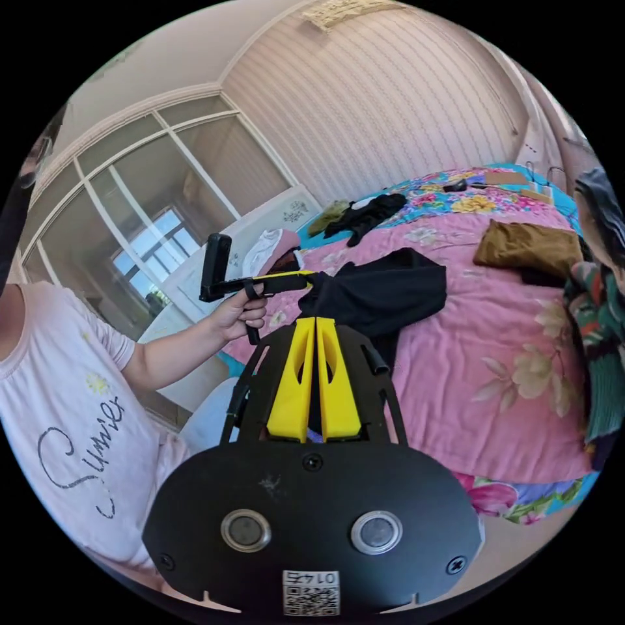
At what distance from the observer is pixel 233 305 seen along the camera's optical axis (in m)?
0.28

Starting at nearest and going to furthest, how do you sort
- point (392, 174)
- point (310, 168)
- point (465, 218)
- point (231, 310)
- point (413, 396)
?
point (413, 396), point (231, 310), point (465, 218), point (392, 174), point (310, 168)

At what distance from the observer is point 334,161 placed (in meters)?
1.23

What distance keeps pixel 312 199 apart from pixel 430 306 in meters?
1.79

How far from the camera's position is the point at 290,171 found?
1.48 meters

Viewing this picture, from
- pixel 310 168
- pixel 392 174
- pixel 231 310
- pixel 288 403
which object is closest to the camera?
pixel 288 403

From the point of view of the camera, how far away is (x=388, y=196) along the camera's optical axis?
70.4cm

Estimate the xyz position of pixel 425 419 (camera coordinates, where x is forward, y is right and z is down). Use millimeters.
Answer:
(191, 145, 129)

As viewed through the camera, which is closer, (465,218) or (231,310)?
(231,310)

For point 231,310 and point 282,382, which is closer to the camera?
point 282,382

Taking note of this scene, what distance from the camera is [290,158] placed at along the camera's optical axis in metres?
1.36

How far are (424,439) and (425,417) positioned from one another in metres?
0.03

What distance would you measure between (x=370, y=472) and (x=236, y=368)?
25.34 inches

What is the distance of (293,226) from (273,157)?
849 millimetres

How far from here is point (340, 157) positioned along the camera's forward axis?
116.7 centimetres

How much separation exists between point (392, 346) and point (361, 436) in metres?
0.25

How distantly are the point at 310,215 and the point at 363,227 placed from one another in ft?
3.48

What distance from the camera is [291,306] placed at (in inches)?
23.38

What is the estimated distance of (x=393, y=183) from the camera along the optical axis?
3.757ft

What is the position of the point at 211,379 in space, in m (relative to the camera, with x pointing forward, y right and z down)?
(1.242, -0.791, 0.460)

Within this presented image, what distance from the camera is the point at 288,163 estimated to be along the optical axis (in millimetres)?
1419

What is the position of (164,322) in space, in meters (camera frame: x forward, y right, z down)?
(0.990, -1.011, 0.016)

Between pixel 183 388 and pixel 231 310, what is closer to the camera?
pixel 231 310
